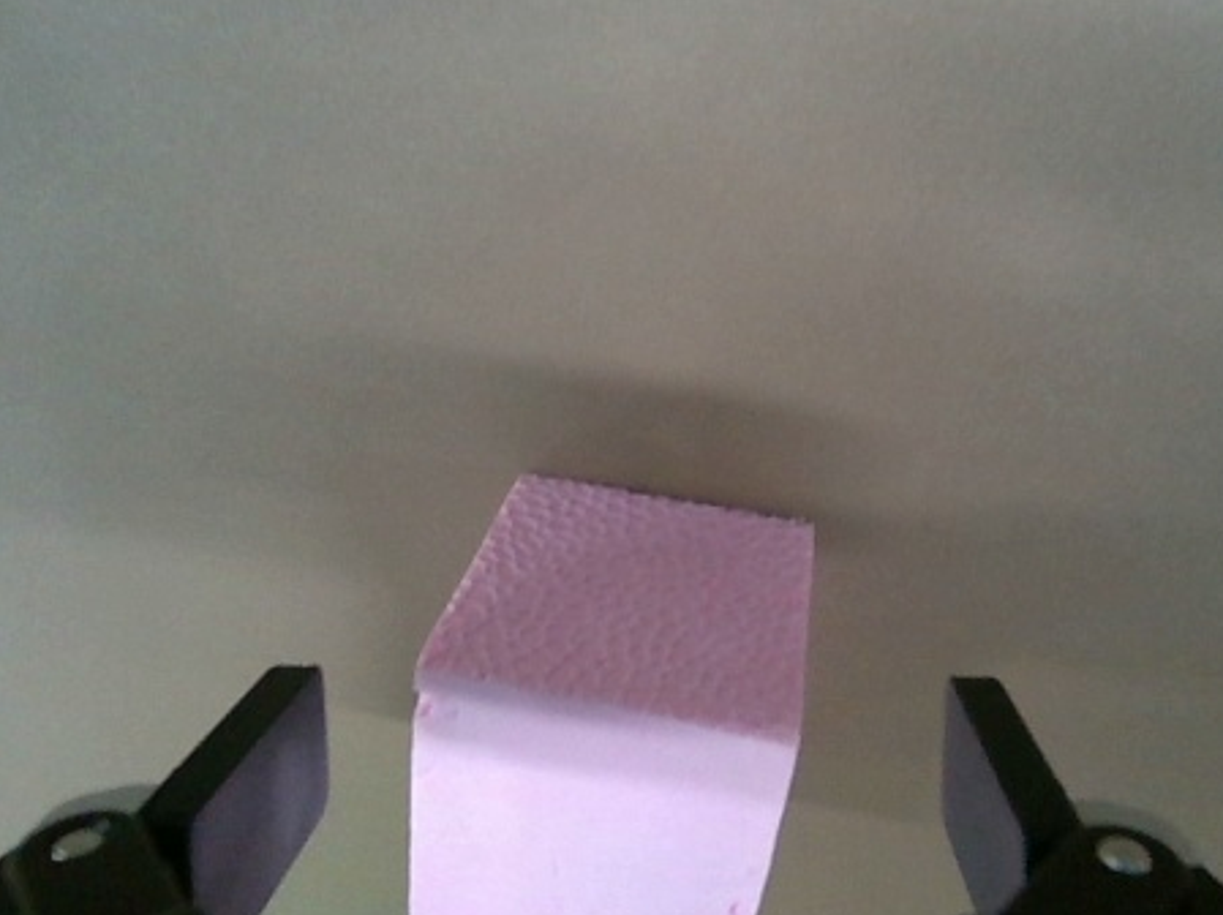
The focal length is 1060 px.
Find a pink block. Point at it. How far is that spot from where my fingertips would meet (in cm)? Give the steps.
Where the fingertips would meet: pixel (636, 732), depth ≈ 16.4 cm
Pink block: pixel (614, 660), depth ≈ 16.6 cm
Forward = object depth - fingertip depth = 16.6 - 16.4 = 0.2 cm
Right of the fingertips ≈ -0.4 cm
Down from the fingertips ≈ -1.1 cm
Total distance = √(forward² + right² + down²) = √(0.2² + (-0.4)² + (-1.1)²) = 1.2 cm
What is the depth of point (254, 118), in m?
0.190
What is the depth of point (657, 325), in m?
0.197
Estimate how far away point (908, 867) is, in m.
0.242
